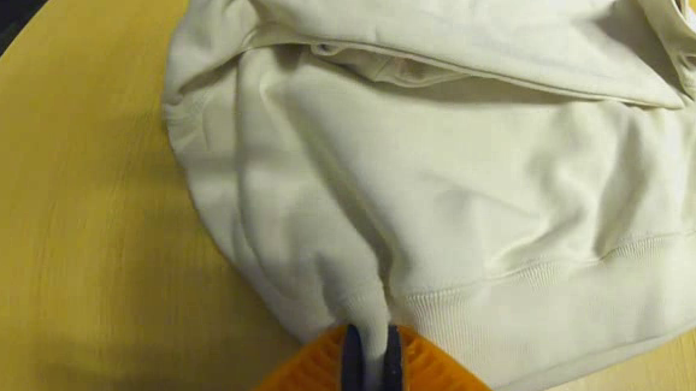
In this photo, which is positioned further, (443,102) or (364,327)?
(443,102)

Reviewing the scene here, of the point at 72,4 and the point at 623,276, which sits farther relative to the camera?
the point at 72,4

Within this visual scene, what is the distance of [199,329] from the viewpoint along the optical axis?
157 mm

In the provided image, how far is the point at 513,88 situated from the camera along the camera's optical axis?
177 mm

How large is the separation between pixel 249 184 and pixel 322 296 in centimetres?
6.3

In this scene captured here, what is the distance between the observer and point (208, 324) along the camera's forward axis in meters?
0.16

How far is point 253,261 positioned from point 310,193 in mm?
42

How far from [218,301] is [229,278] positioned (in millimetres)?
13

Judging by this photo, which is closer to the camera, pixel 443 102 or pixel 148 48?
pixel 443 102

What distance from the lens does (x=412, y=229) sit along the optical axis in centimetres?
14.2

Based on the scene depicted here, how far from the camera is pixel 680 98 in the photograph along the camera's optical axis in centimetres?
17.0

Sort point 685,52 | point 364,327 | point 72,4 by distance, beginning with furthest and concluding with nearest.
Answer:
point 72,4, point 685,52, point 364,327

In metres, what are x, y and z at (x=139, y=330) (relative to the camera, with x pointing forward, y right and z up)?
(0.157, -0.102, -0.075)

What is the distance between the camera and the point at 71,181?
20.1 cm

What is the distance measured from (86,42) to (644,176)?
44.5 cm

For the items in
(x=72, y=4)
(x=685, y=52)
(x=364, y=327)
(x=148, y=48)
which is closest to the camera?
(x=364, y=327)

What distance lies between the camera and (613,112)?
0.548 feet

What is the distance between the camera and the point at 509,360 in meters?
0.13

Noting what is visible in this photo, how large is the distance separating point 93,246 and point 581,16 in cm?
35.5

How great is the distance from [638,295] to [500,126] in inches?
4.51

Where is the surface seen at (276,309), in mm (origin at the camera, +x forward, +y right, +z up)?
(152, -30, -54)

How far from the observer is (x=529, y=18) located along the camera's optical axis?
209 millimetres

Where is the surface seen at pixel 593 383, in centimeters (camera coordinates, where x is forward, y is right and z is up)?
(13.2, 11.0, -10.2)
